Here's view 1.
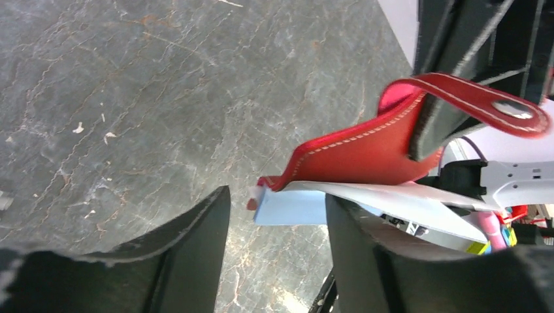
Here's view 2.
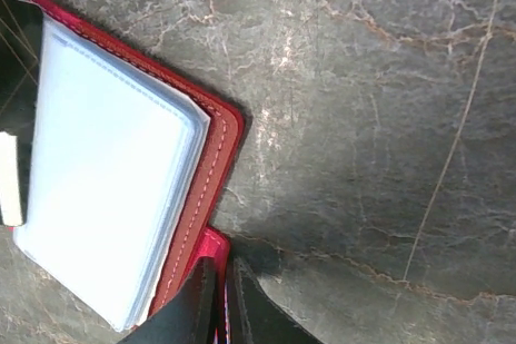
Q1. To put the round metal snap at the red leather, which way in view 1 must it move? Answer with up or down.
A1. down

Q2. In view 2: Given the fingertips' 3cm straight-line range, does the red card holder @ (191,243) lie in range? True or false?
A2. true

